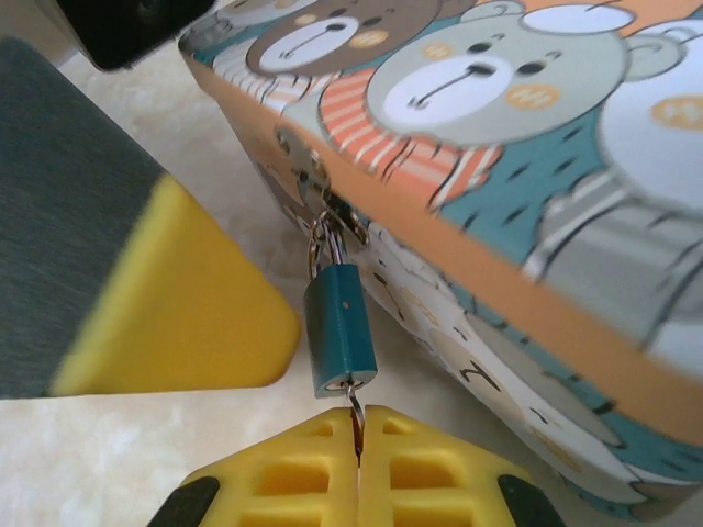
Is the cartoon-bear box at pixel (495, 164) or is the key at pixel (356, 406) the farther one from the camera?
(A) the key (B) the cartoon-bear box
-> (A)
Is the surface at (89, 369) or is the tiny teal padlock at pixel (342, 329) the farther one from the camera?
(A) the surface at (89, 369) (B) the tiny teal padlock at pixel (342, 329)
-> (B)
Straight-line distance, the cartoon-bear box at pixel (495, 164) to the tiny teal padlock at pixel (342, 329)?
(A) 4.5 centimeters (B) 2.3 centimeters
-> (A)
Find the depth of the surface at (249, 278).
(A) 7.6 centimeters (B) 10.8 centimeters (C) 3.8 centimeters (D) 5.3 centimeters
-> (A)
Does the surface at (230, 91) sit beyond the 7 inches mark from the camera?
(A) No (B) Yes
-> (A)
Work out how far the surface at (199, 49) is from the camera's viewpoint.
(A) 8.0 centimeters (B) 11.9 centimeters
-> (B)
